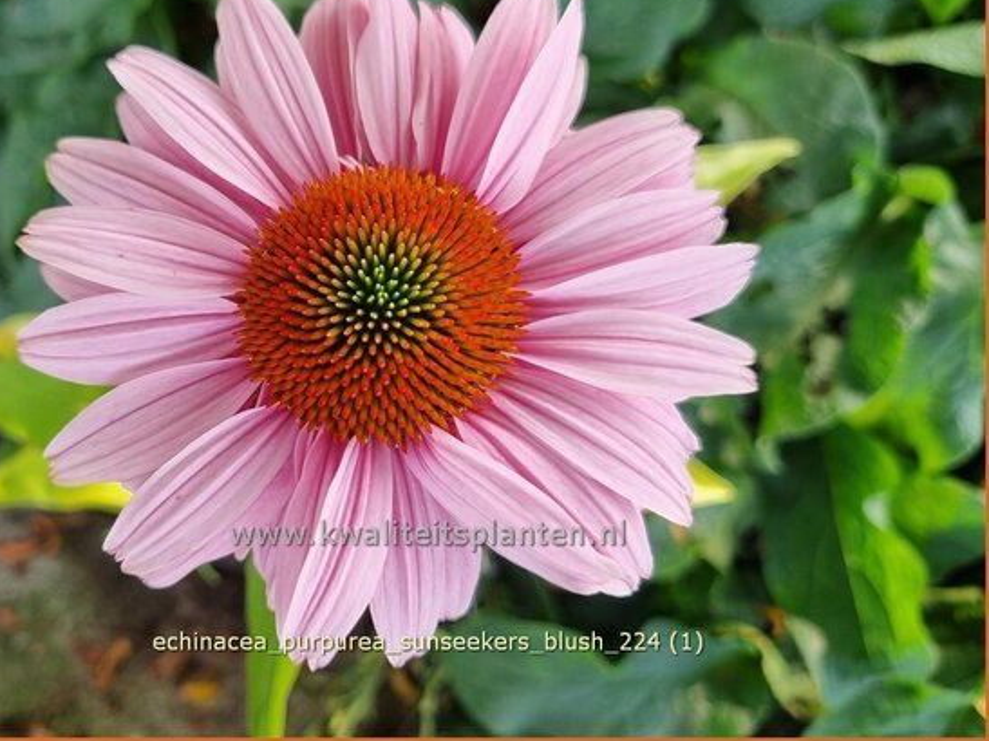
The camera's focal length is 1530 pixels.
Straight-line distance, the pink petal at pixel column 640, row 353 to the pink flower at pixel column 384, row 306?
Straight line: 3.3 centimeters.
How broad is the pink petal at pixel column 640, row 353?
Close to 1.0 centimeters.
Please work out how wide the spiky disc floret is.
3.6 centimeters, roughly.
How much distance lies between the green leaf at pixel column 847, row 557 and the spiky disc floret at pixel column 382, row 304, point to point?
approx 12.2 centimeters
